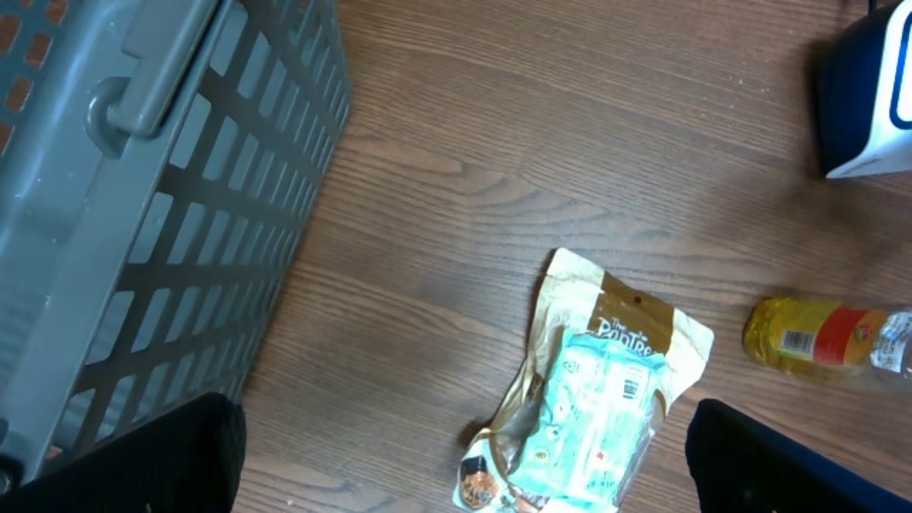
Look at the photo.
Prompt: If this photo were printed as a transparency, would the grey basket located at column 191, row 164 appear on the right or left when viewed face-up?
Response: left

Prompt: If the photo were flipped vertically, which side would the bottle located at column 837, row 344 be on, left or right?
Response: right

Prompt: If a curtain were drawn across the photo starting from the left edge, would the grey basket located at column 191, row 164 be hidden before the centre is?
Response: yes

